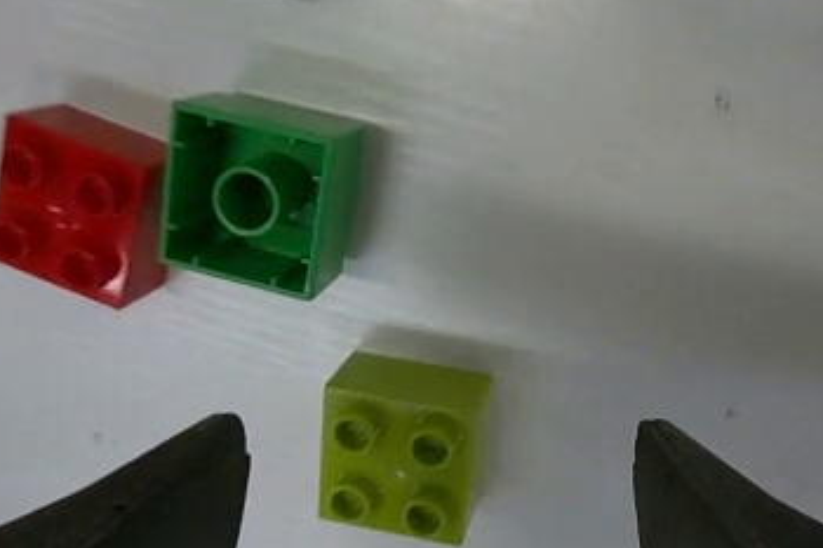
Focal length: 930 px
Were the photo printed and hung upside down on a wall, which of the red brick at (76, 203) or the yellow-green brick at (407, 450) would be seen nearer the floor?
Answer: the red brick
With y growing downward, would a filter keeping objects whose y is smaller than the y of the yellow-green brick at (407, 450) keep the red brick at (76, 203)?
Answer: yes
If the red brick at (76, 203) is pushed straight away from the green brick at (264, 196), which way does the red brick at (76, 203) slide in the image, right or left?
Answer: left
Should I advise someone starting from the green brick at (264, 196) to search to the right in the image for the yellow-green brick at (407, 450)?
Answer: yes
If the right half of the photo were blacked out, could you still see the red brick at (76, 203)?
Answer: yes
